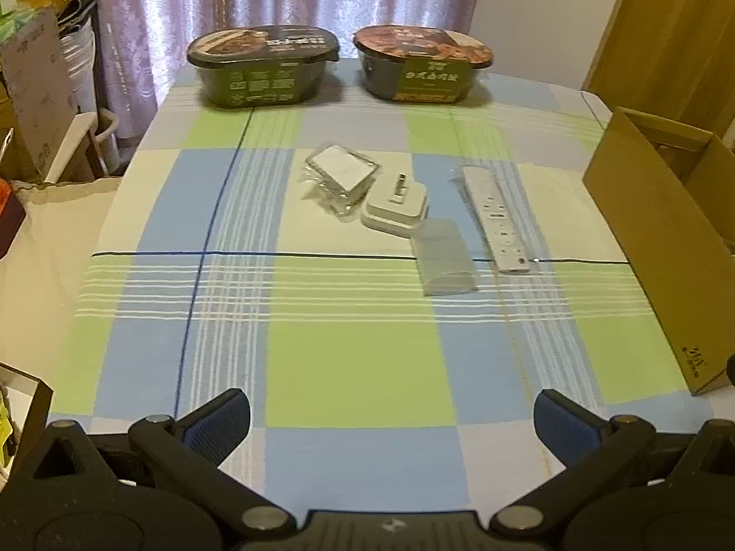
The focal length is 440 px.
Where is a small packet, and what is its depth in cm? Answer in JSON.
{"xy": [342, 174], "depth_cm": 44.3}
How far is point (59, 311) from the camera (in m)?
0.61
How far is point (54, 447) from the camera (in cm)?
6.8
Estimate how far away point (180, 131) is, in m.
0.50
